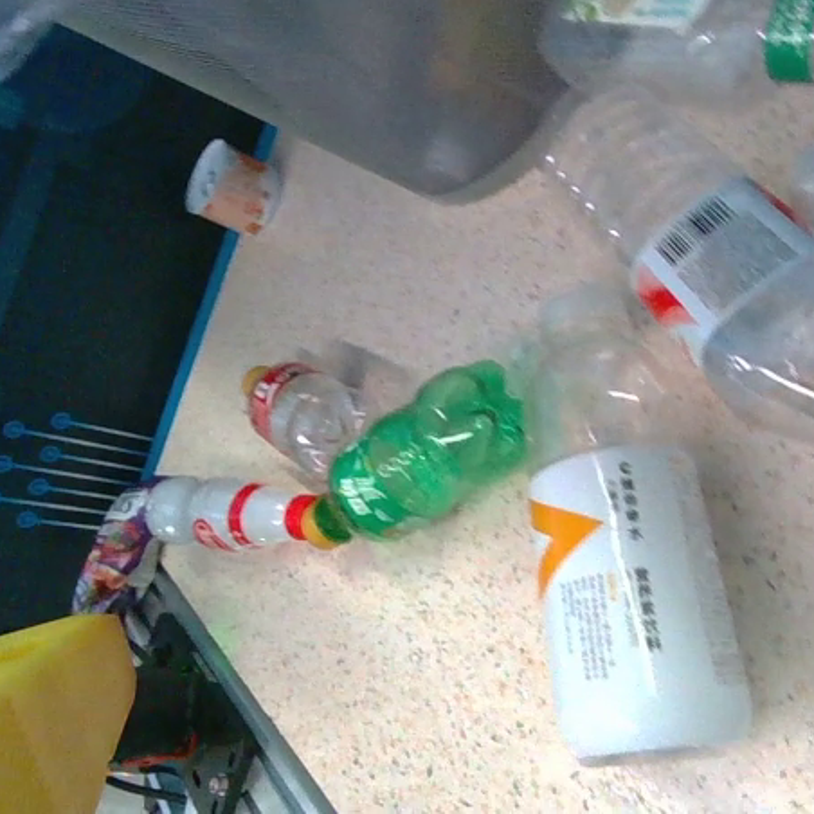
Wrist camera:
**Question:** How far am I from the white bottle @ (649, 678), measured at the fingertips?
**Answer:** 0.146 meters

